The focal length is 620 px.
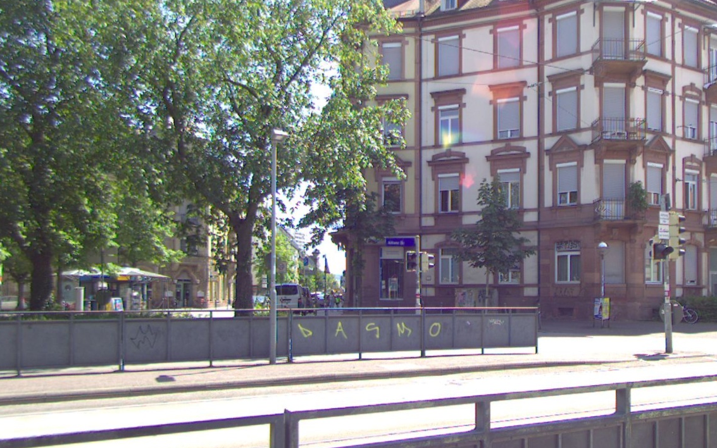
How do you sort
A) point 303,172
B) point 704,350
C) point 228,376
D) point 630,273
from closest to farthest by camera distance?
1. point 228,376
2. point 704,350
3. point 303,172
4. point 630,273

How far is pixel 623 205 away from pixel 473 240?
764 cm

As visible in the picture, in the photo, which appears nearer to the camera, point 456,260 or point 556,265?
point 556,265

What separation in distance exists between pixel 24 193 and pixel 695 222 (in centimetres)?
2989

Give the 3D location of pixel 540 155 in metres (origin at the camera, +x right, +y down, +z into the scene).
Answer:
(9.27, -3.38, 31.21)

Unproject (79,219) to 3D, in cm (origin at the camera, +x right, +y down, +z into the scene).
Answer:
(-817, -6, 1968)

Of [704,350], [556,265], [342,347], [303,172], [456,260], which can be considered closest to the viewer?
[342,347]

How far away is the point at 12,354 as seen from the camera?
33.4 ft

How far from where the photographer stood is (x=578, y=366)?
11.2m

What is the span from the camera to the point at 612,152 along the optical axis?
29395 mm

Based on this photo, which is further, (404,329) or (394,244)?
(394,244)

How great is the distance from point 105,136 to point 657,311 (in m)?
16.8

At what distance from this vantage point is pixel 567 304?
1160 inches

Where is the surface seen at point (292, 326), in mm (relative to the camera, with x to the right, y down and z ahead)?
(-1233, 1875, 11929)

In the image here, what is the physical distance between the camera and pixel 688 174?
3152cm

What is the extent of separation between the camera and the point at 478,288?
3186cm

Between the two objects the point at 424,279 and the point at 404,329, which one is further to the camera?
the point at 424,279

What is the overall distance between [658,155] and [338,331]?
24156mm

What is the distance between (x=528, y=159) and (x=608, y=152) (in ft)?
13.3

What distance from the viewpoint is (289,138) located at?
63.9 ft

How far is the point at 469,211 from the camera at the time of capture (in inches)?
1299

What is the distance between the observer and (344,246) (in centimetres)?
3633

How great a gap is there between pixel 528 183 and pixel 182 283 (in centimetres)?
4602
